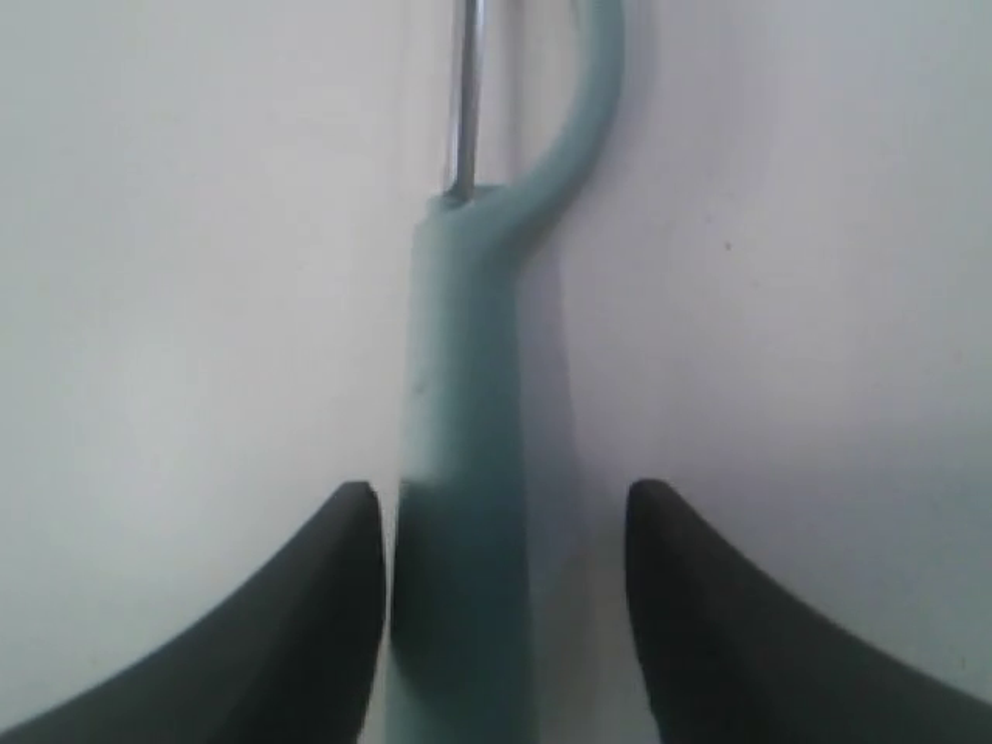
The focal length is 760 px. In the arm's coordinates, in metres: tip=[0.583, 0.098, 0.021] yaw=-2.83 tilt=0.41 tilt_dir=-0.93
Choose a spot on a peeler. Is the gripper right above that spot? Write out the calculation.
Peeler: pixel (467, 388)
Going straight down, the gripper lands at: (490, 542)
Error right in the image ≈ -0.004 m
Error up in the image ≈ 0.024 m
Image right, in the arm's axes = (cos(yaw), sin(yaw)) = (cos(-2.83), sin(-2.83)) = (-0.952, -0.307)
Image up, in the arm's axes = (-sin(yaw), cos(yaw)) = (0.307, -0.952)
Move = error right · image right + error up · image up = -0.004 · (-0.952, -0.307) + 0.024 · (0.307, -0.952) = (0.011, -0.022) m
New position = tip + move = (0.583, 0.098) + (0.011, -0.022) = (0.594, 0.076) m
Distance to move = √(0.011² + (-0.022)²) = 0.025 m
Lined up (within 0.02 m)? 0.025 ≥ 0.02, so no
